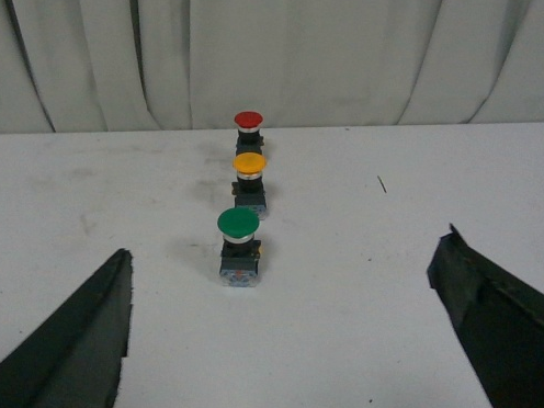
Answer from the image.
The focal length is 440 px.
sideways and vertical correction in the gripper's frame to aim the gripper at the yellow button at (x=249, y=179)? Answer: right by 1.1 cm; down by 19.7 cm
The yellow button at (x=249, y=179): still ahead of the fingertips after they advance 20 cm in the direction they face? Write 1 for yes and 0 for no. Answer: 1
